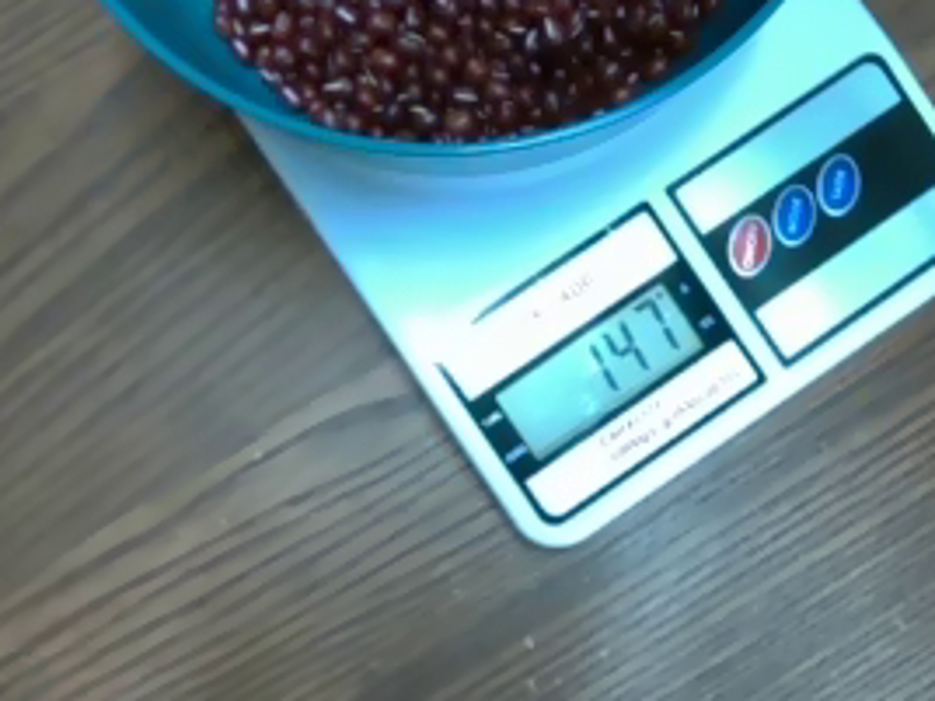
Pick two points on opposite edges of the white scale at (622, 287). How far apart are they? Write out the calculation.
Actual span ~ 15.1 cm
Edge pixels: (397, 344), (875, 24)
Apparent span = sqrt((875 - 397)**2 + (344 - 24)**2) = 575 px
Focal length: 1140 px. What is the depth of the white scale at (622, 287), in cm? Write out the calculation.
Depth = focal length * actual span / apparent span = 1140 * 15.1 / 575 = 29.9 cm
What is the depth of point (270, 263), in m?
0.310
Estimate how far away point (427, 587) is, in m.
0.299
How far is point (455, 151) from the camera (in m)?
0.208
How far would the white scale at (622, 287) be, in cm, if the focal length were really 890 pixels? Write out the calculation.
Depth = focal length * actual span / apparent span = 890 * 15.1 / 575 = 23.4 cm
